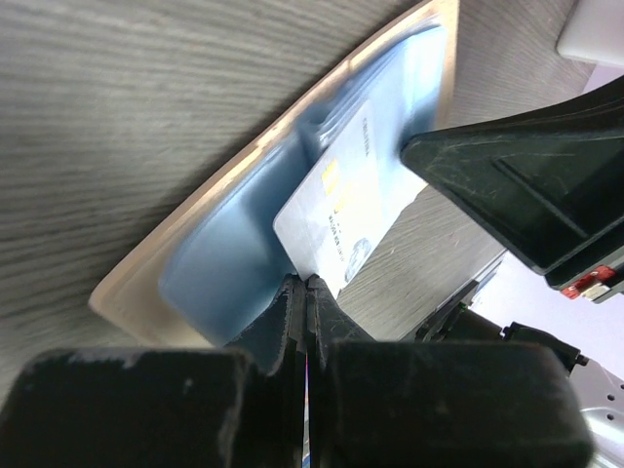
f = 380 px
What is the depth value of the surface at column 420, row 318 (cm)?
40.5 cm
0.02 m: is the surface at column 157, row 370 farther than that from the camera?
yes
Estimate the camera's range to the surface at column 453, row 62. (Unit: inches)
6.4 in
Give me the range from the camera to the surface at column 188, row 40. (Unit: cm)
8.3 cm
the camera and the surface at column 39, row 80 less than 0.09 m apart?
yes
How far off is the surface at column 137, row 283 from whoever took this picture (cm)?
9.7 cm
